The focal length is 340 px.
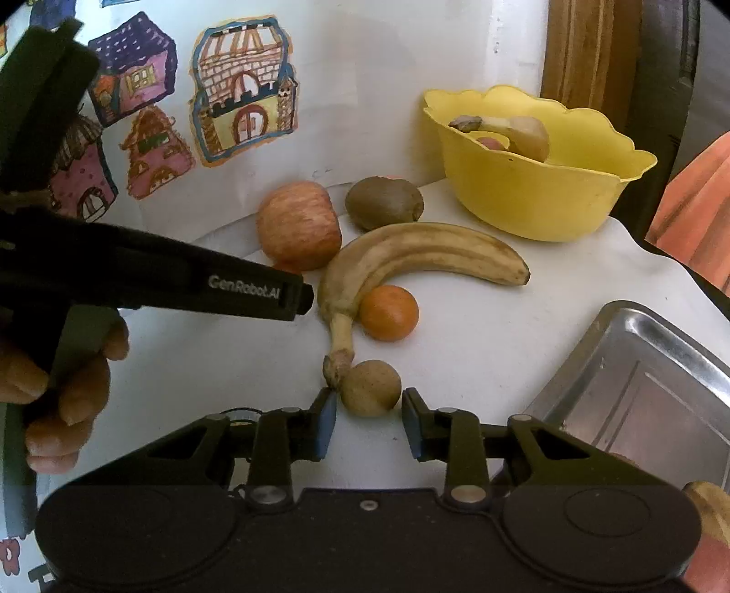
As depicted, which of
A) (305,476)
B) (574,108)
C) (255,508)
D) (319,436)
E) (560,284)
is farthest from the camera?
(574,108)

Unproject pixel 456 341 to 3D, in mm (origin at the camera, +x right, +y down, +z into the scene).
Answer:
(53, 17, 202)

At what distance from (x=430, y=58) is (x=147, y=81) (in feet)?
0.860

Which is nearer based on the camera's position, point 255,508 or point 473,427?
point 255,508

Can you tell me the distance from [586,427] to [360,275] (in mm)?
163

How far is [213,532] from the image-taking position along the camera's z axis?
1.68 inches

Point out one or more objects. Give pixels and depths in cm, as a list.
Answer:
- brown fruit (370, 388): 15.5 cm

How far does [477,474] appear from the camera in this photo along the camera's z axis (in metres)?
0.062

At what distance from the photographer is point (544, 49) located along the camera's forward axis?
0.874 ft

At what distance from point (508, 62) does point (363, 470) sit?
1.485 ft

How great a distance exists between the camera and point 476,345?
19.9cm

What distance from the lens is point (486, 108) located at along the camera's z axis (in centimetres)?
31.2

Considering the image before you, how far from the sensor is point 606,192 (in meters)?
0.194

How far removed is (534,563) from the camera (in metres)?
0.037

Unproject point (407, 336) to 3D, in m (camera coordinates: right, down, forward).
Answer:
(0.023, 0.013, 0.205)

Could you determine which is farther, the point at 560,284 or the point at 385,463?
the point at 560,284

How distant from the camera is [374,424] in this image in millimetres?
164

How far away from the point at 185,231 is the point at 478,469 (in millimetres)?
234
